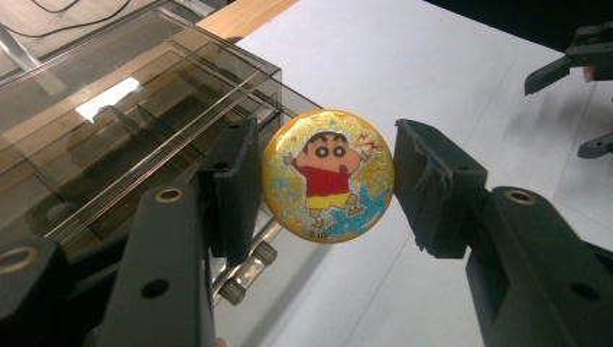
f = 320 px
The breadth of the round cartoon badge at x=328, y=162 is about 4 cm.
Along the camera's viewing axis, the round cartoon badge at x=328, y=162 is 9 cm out.
